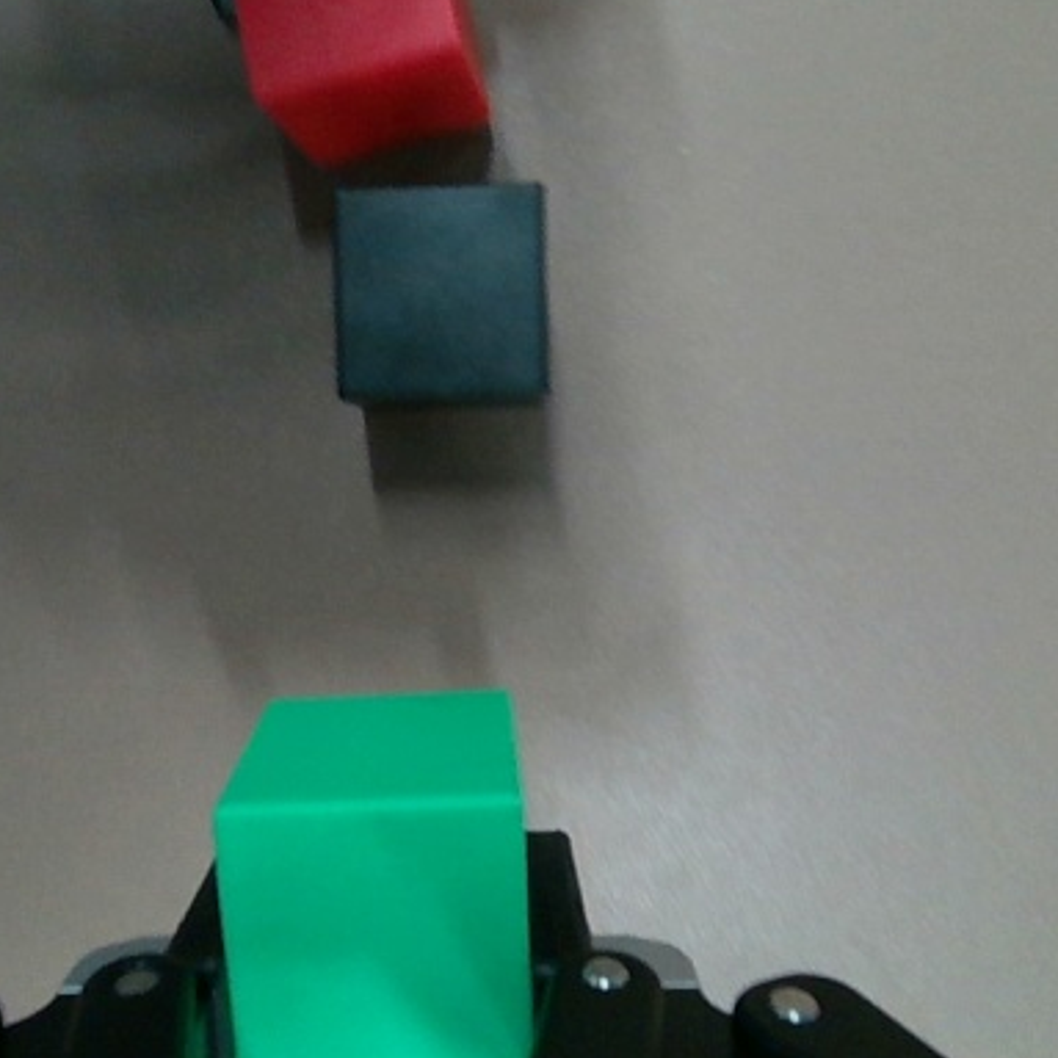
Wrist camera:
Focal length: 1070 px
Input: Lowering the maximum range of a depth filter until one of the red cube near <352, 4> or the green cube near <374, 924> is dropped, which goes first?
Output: the red cube
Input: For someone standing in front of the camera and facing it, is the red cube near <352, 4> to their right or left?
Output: right
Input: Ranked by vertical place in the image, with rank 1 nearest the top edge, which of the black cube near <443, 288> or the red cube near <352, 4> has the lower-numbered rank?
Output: the red cube
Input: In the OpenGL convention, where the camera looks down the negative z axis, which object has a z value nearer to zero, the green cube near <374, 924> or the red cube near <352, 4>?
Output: the green cube
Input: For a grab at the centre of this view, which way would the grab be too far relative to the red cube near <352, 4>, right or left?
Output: right
